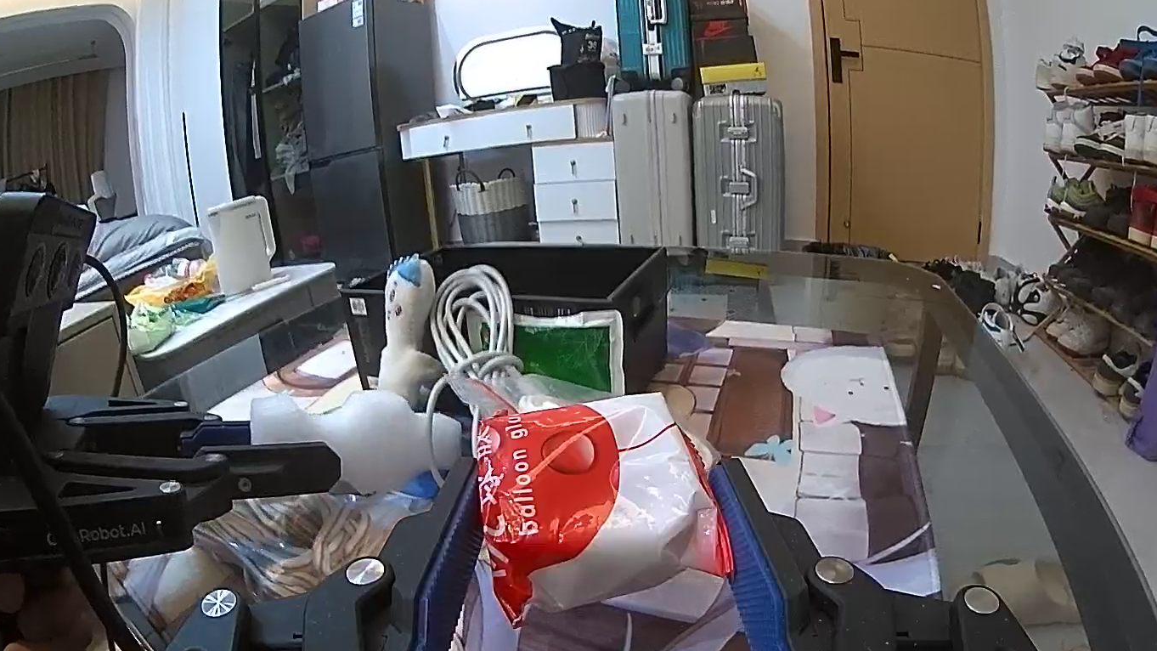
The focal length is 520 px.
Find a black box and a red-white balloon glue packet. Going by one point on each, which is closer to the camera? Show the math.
Black box: at (712, 51), depth: about 178.8 cm
Red-white balloon glue packet: at (595, 500), depth: about 10.5 cm
Depths: 10.5 < 178.8
Closer: red-white balloon glue packet
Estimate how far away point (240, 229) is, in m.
1.004
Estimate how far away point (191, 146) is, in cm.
243.9
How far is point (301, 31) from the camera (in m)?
1.972
